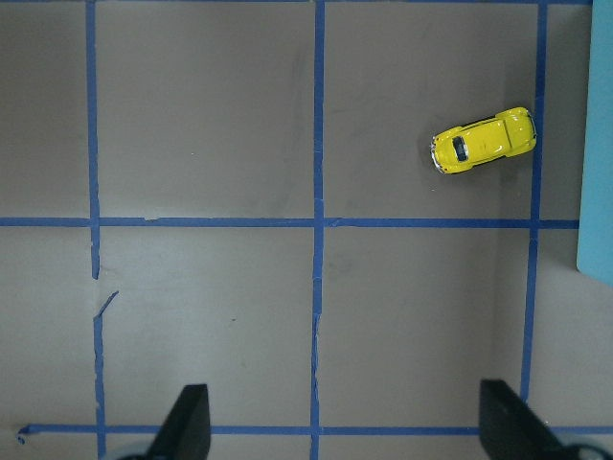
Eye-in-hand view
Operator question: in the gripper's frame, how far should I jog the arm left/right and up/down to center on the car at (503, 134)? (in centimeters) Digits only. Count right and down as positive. [+18.3, -12.7]
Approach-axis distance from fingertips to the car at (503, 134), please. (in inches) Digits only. 11.7
